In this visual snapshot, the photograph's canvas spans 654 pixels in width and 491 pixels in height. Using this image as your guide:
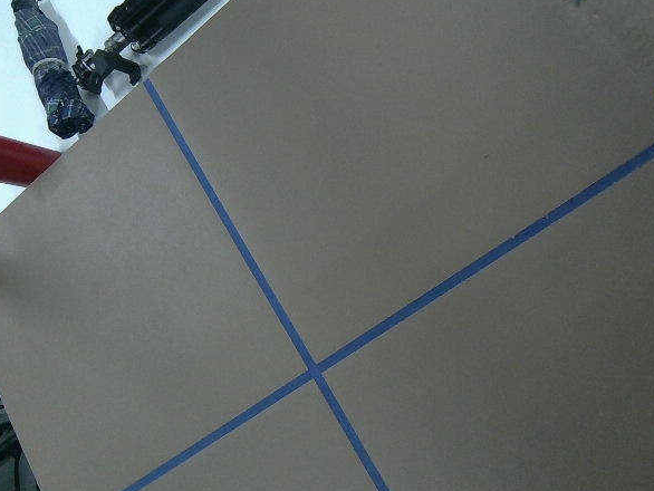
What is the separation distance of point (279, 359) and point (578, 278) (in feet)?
0.993

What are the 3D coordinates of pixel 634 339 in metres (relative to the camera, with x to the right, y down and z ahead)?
(0.261, 0.080, 0.439)

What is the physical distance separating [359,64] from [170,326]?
14.15 inches

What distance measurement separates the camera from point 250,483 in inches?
21.90

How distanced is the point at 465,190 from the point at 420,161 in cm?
5.3

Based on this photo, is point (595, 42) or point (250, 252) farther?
point (250, 252)

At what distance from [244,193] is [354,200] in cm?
12.7

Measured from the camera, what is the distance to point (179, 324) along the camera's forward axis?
596mm

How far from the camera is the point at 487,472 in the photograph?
1.558 ft

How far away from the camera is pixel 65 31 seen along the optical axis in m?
0.787

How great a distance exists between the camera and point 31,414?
665 millimetres

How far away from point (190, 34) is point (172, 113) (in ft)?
0.549

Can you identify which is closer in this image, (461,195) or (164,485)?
(461,195)

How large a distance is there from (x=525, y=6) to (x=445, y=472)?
1.453 feet

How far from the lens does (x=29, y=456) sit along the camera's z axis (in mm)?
661

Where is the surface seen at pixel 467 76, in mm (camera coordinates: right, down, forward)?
(134, -162, 498)

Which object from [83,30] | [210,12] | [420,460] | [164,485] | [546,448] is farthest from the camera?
[83,30]

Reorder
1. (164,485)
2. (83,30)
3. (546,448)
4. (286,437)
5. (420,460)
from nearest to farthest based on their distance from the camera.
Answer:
(546,448) < (420,460) < (286,437) < (164,485) < (83,30)

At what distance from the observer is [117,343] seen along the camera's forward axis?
2.049 feet

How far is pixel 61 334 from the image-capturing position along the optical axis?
2.149ft

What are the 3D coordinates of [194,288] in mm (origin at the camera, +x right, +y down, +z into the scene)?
(-150, 49, 592)

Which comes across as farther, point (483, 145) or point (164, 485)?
point (164, 485)

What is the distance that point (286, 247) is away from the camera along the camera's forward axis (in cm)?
55.5
